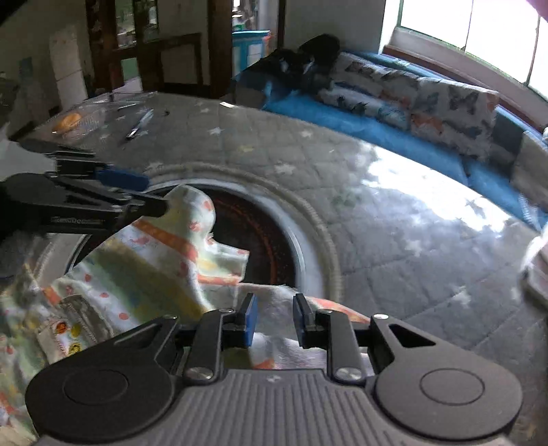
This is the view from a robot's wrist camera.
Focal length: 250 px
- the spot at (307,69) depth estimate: 45.4 inches
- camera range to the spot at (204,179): 11.7 inches
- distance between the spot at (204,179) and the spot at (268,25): 164.4 inches
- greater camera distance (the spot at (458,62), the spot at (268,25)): The spot at (268,25)
